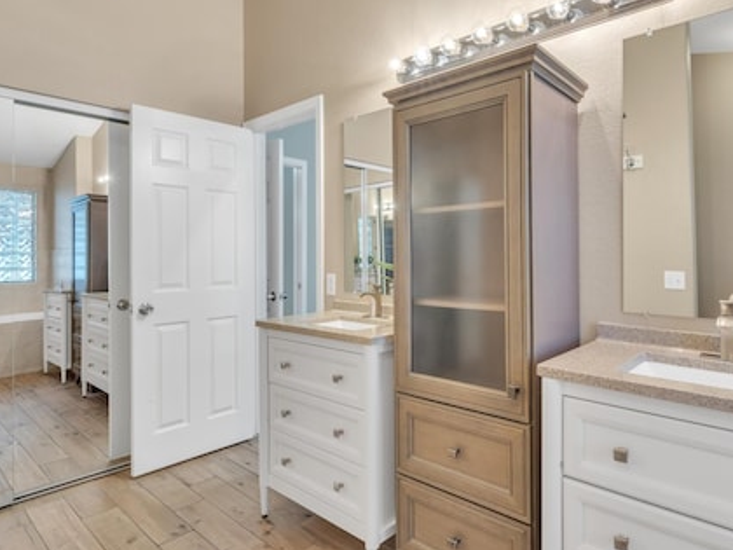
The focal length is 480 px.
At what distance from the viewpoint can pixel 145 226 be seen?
281cm

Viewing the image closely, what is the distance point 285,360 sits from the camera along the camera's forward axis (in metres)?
2.18

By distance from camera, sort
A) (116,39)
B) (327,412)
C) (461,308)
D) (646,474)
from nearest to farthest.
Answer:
1. (646,474)
2. (461,308)
3. (327,412)
4. (116,39)

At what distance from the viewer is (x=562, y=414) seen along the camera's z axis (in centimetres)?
130

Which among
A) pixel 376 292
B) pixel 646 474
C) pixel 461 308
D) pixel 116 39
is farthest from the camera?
pixel 116 39

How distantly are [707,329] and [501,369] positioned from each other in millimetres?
705

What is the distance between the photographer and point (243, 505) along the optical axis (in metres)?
2.47

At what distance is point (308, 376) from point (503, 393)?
0.89m

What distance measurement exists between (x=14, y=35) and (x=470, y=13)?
7.44 ft

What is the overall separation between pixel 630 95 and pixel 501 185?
0.61m

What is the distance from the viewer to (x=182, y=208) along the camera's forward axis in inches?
116

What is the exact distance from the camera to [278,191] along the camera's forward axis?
348cm

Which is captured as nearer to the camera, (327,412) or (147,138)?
(327,412)

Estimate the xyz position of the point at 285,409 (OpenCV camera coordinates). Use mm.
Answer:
(-350, 599, 2200)

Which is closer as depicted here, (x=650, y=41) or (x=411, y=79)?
(x=650, y=41)

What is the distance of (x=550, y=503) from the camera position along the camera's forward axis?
1331 millimetres

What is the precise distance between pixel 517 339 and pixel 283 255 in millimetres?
2620

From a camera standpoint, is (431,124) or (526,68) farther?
(431,124)

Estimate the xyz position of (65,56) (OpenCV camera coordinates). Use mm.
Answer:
(-1592, -1171, 2693)

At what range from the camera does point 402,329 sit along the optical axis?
69.5 inches

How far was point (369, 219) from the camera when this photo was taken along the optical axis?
254 centimetres

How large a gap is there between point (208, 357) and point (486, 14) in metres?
2.47

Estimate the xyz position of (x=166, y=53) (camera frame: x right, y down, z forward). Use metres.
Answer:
(-1.22, -1.38, 3.06)
